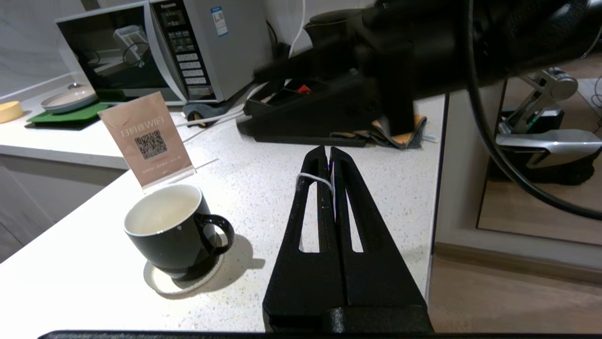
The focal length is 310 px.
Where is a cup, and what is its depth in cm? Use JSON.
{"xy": [167, 231], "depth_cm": 32.4}
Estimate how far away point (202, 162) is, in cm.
62.0
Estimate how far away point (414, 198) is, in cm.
43.6
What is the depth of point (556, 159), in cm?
144.4
